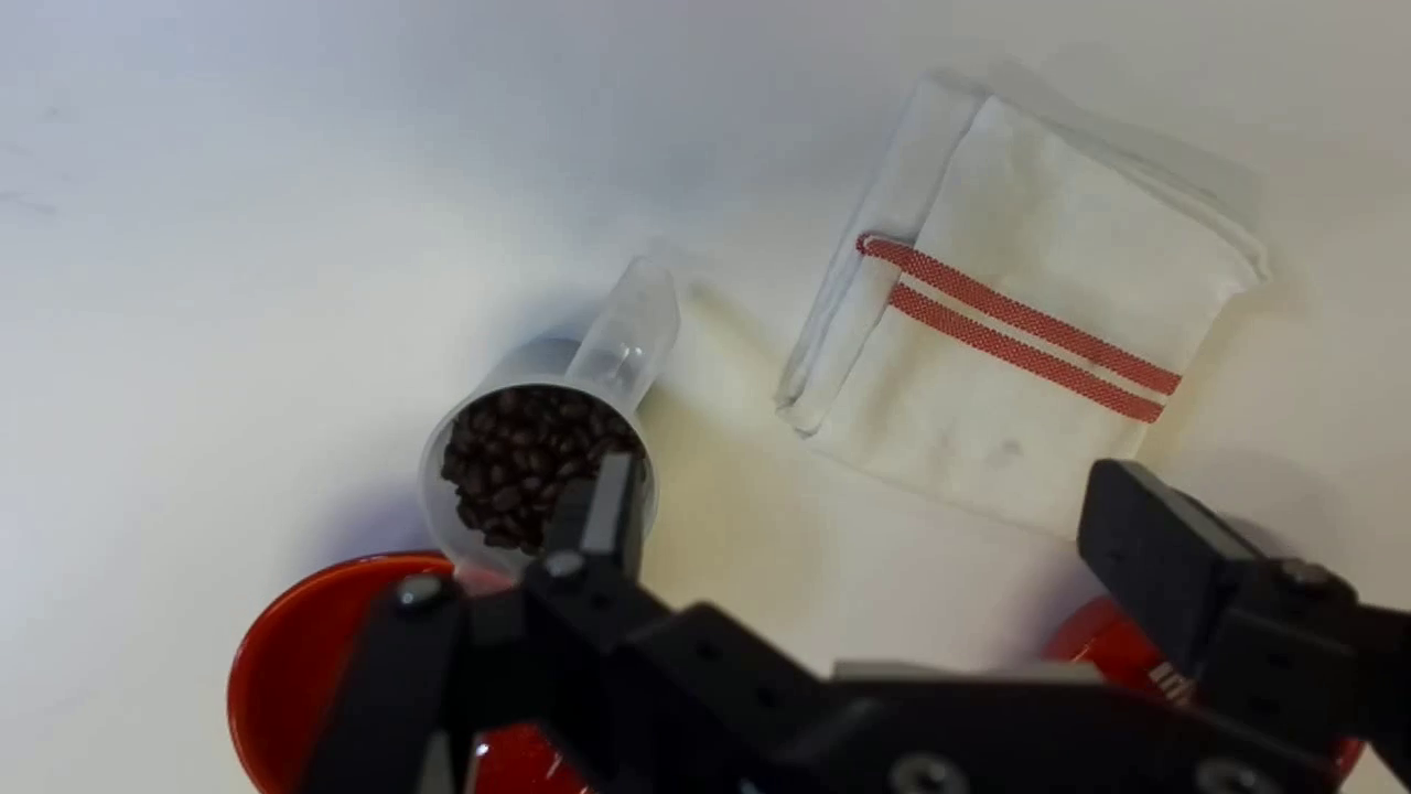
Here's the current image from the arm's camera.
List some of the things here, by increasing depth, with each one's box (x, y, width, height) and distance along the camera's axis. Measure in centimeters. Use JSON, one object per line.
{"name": "clear plastic measuring cup", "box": [419, 258, 261, 321], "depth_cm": 34.0}
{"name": "white folded cloth", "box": [776, 79, 491, 458], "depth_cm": 35.6}
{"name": "red bowl", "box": [227, 554, 356, 240], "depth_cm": 36.5}

